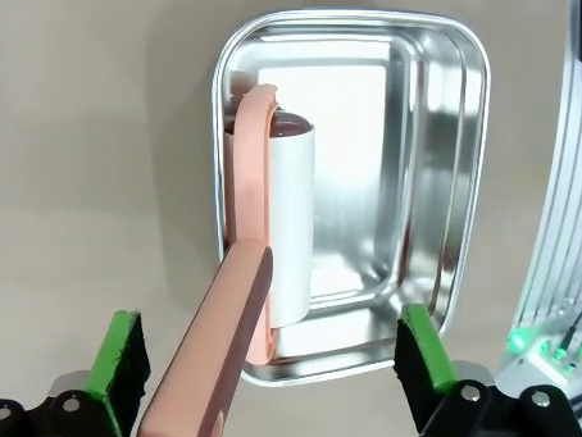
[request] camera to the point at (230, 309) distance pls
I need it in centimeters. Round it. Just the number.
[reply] 15
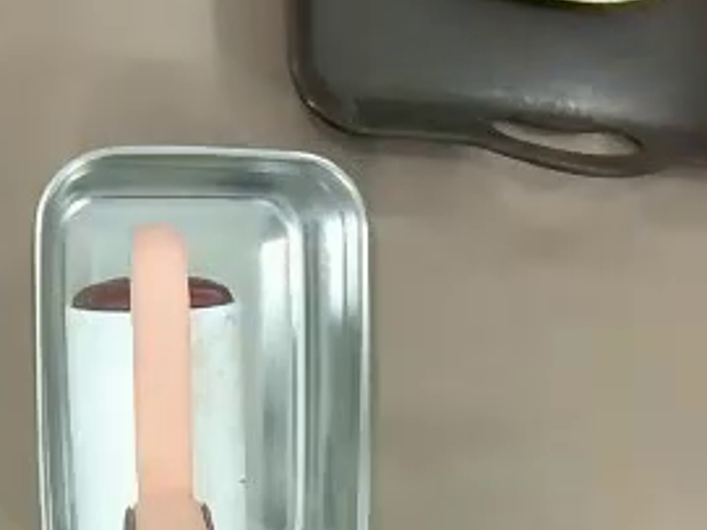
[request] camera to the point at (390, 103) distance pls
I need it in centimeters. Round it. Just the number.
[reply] 43
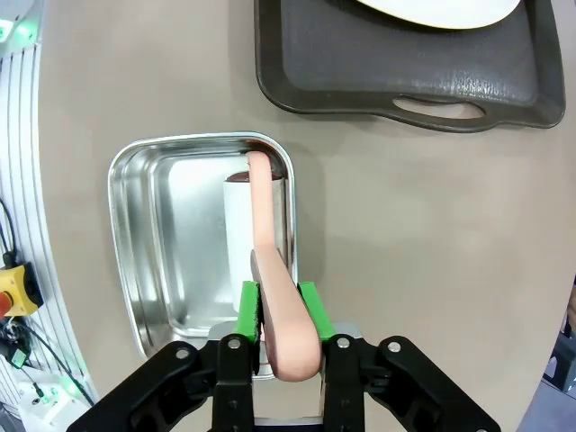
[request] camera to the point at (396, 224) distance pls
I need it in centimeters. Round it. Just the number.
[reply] 27
